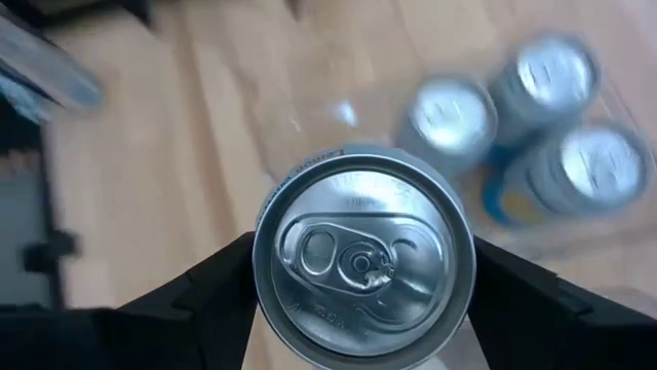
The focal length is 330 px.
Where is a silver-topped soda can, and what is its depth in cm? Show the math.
Location: (363, 248)
Endpoints: (253, 257), (474, 257)
Span in pixels = 474 - 253 = 221 px
True span ≈ 5.5 cm
Distance from the camera = focal length * true span / span in pixels = 330 * 5.5 / 221 = 8.2 cm
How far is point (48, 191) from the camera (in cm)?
37.2
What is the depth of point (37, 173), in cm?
37.8
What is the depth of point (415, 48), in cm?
38.8
